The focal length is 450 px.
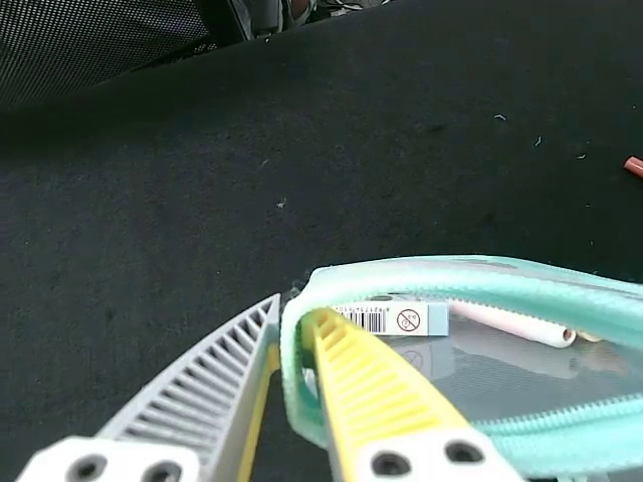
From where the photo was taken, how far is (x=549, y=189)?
275mm

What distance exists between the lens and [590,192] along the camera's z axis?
0.270 meters

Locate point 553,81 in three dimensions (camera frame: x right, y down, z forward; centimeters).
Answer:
(15.6, -10.7, 30.7)

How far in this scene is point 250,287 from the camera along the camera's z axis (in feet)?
0.932

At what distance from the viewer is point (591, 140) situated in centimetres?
28.4

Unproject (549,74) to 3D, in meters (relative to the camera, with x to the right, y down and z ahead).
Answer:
(0.155, -0.113, 0.309)

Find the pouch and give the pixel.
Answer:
(523, 301)

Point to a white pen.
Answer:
(512, 322)

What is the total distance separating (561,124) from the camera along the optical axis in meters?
0.292

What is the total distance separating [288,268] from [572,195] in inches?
6.92

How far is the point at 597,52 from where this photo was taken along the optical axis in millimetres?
310

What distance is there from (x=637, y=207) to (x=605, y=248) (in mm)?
34

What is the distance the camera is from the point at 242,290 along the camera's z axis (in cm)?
28.4

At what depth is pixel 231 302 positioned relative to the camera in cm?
28.2

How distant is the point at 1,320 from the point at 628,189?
40.9cm

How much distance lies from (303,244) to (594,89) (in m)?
0.216
